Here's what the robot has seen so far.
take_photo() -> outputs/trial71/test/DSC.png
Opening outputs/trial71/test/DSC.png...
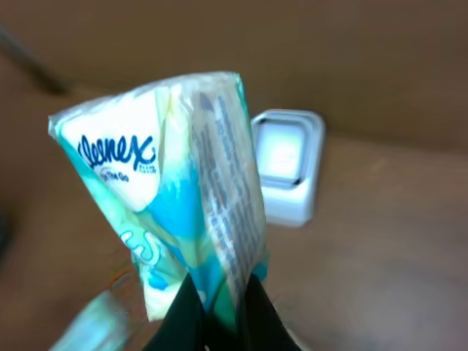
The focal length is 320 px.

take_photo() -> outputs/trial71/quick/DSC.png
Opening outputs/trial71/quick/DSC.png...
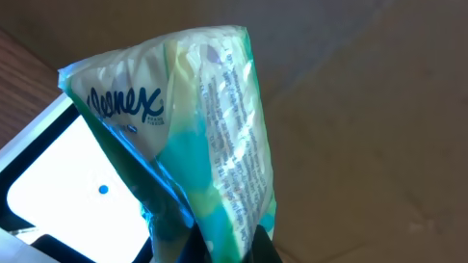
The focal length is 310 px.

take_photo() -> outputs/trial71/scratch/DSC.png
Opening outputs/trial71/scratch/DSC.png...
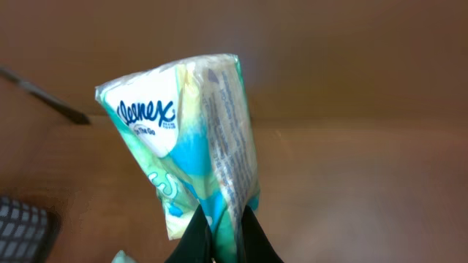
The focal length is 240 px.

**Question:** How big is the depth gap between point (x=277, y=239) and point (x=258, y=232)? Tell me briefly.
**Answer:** Roughly 35.4 cm.

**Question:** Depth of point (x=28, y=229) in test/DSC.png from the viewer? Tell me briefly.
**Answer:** Estimated at 52.1 cm.

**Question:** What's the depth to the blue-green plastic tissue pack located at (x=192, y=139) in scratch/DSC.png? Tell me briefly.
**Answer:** Close to 6.9 cm.

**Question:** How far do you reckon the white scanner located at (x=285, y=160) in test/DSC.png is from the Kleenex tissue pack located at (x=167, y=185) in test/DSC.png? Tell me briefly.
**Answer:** I get 31.3 cm.

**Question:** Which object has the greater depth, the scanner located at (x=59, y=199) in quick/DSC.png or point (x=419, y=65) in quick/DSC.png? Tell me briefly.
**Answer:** Point (x=419, y=65) in quick/DSC.png is further away.

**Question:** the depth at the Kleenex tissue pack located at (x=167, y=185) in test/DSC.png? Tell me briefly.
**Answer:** It's roughly 6.9 cm from the lens.

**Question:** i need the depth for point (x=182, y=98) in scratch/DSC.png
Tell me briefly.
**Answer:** 6.8 cm.

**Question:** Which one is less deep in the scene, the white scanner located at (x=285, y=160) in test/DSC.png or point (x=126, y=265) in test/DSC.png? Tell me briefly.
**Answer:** Should be the white scanner located at (x=285, y=160) in test/DSC.png.

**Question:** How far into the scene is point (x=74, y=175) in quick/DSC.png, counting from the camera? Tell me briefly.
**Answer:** I'd say 14.1 cm.

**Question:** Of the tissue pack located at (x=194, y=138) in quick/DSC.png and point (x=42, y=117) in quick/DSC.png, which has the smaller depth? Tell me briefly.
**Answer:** The nearer one is the tissue pack located at (x=194, y=138) in quick/DSC.png.

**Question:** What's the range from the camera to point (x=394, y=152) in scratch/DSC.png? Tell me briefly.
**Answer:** Depth: 42.9 cm.

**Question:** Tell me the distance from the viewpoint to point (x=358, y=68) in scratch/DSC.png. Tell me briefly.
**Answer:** The depth is 37.3 cm.

